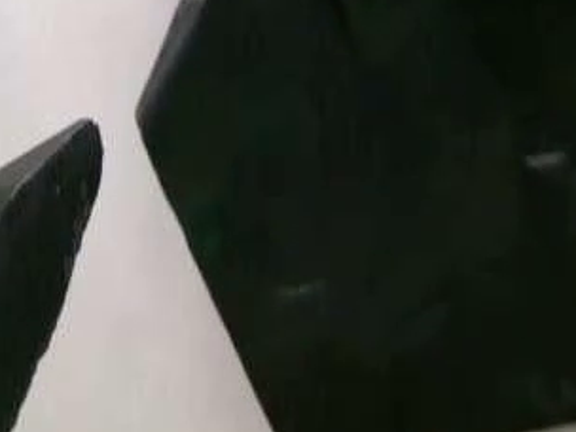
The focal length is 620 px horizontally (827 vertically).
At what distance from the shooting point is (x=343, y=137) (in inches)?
16.38

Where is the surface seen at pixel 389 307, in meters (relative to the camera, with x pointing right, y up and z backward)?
(0.074, -0.050, -0.461)

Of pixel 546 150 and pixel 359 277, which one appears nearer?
pixel 546 150

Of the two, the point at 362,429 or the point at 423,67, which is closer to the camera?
the point at 423,67

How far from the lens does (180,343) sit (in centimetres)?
58.8

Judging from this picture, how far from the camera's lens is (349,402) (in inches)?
19.19

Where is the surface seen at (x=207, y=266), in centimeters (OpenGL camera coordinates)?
(-5.8, -2.6, -44.8)

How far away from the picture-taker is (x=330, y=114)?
0.412 m

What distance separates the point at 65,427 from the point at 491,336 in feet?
1.495

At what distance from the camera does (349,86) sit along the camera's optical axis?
402 mm

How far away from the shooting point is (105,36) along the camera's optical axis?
49.5 cm

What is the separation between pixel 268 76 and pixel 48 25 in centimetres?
21.8

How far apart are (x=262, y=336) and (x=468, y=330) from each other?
151mm

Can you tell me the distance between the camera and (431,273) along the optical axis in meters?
0.446

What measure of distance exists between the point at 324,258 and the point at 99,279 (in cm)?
24.8

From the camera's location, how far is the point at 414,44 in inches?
14.87
